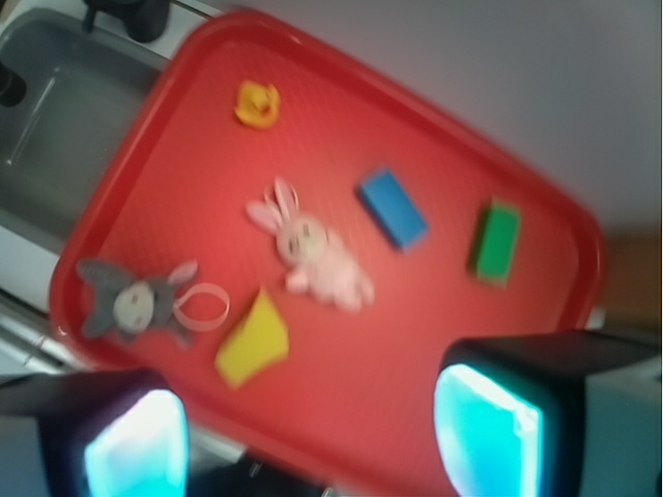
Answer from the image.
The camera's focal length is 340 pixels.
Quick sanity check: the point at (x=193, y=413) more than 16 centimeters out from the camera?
Yep.

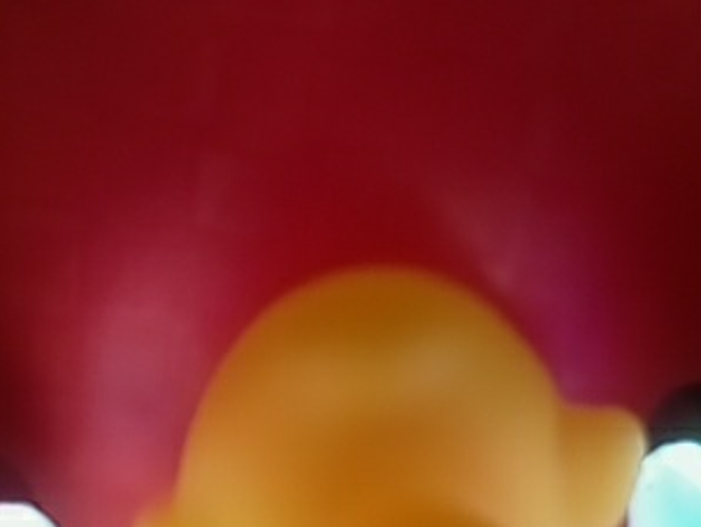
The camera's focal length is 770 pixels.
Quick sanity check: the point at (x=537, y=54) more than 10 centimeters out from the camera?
Nope.

